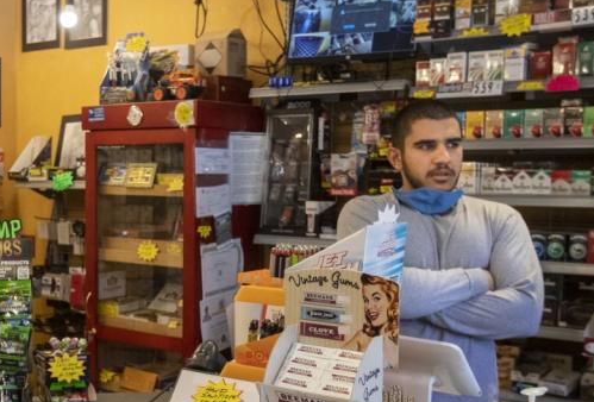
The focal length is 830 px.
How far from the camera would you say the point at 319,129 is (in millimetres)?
4361

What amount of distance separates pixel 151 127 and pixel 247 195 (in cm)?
64

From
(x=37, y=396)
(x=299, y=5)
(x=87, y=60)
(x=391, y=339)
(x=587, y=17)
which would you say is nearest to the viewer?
(x=391, y=339)

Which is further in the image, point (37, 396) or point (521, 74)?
point (521, 74)

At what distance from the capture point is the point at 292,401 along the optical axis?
1.52 metres

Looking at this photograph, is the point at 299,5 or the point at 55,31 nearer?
the point at 299,5

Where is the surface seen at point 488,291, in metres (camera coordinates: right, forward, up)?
(0.60, 2.72, -0.29)

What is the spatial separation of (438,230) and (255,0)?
2512mm

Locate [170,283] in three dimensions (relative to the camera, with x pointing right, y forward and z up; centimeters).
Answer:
(-72, 468, -47)

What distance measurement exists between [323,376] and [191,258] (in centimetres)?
274

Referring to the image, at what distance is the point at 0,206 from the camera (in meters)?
5.68

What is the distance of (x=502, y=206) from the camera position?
9.42 feet

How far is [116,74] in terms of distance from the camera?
14.8ft

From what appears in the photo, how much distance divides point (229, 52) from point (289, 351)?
322 centimetres

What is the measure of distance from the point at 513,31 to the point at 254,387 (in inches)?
88.2

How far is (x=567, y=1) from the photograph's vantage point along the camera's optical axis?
3.56 metres

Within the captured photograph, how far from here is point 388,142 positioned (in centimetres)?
407

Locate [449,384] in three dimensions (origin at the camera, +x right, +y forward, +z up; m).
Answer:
(0.33, 1.83, -0.40)

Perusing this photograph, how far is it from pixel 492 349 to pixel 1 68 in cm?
422

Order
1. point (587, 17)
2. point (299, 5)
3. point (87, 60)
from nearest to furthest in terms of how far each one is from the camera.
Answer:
point (587, 17) → point (299, 5) → point (87, 60)

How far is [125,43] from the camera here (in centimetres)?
457

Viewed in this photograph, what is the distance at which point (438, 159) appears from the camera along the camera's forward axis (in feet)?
9.12

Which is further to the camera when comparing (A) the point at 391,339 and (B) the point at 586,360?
(B) the point at 586,360
